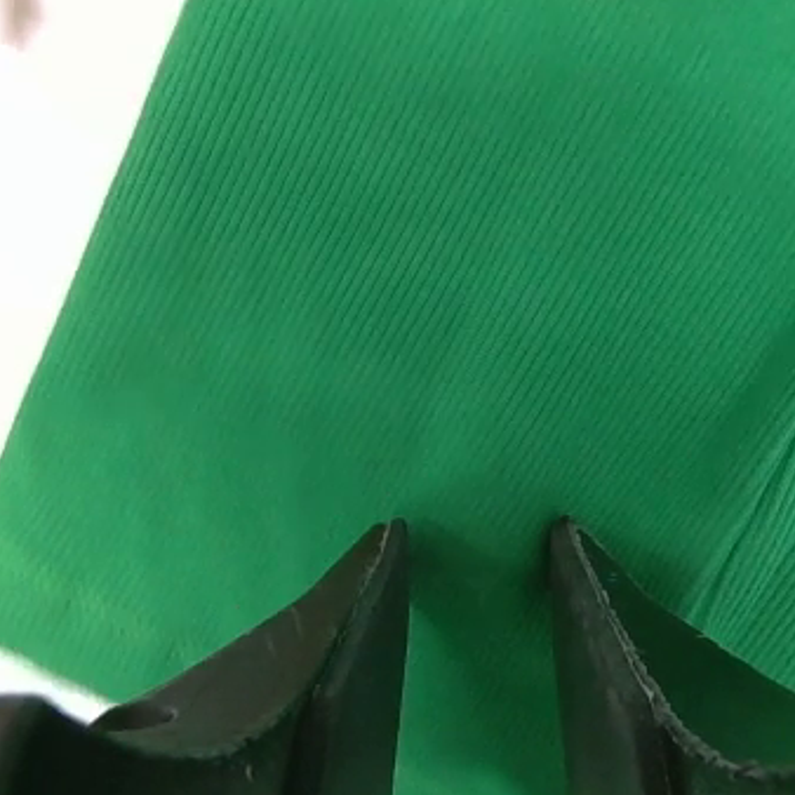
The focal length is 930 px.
Give me the side offset to the green cloth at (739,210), measured from the fingertips. Use centimeters. Use a full sentence.
Answer:
Lining my fingers up with the green cloth takes a sideways move of 3.8 centimetres right.
Looking down the gripper's axis, how far ahead of the tips is the green cloth in centimeters? Use a full sentence.
Answer:
Measured along the approach axis, the fingertips are short of the green cloth by 2.7 centimetres.
